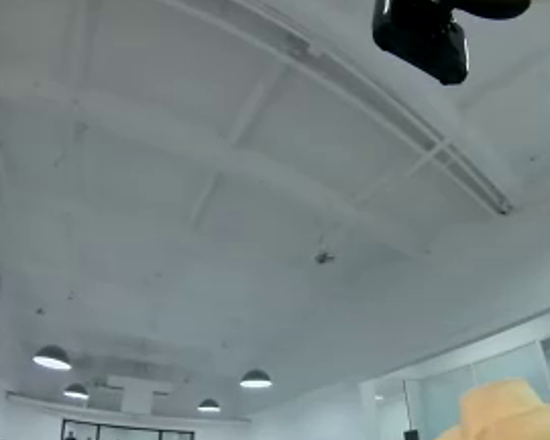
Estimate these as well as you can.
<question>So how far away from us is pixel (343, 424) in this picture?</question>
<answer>Estimated at 3.928 m.</answer>
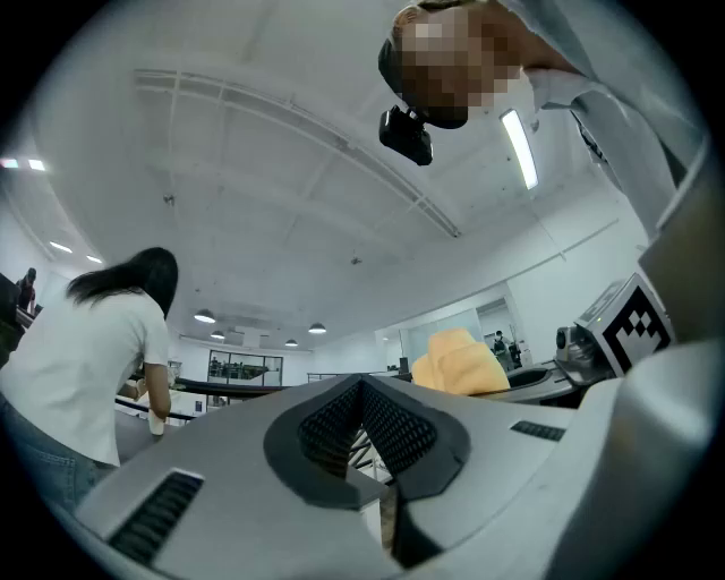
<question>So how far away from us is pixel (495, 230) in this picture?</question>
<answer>Estimated at 2.491 m.</answer>
